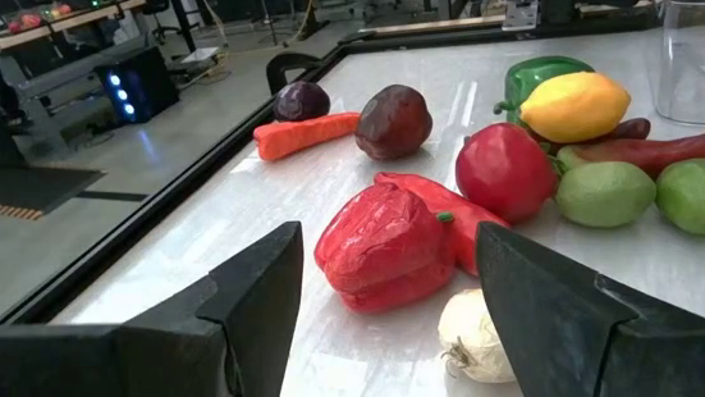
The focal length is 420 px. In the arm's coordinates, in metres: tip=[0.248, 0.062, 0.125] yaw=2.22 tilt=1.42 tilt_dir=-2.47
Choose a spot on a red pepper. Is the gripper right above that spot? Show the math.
Red pepper: at (380, 243)
Spot straight below the gripper: below the picture
Gap right in the picture ≈ -0.007 m
Gap up in the picture ≈ 0.097 m
Picture right, in the arm's axes = (cos(yaw), sin(yaw)) = (cos(2.22), sin(2.22)) = (-0.605, 0.797)
Picture up, in the arm's axes = (-sin(yaw), cos(yaw)) = (-0.797, -0.605)
Move = gap right × picture right + gap up × picture up = -0.007 × (-0.605, 0.797) + 0.097 × (-0.797, -0.605) = (-0.073, -0.064) m
New position = tip + move = (0.248, 0.062) + (-0.073, -0.064) = (0.175, -0.002) m
Length of the move = √((-0.073)² + (-0.064)²) = 0.097 m
Lined up (within 0.02 m)? 0.097 ≥ 0.02, so no
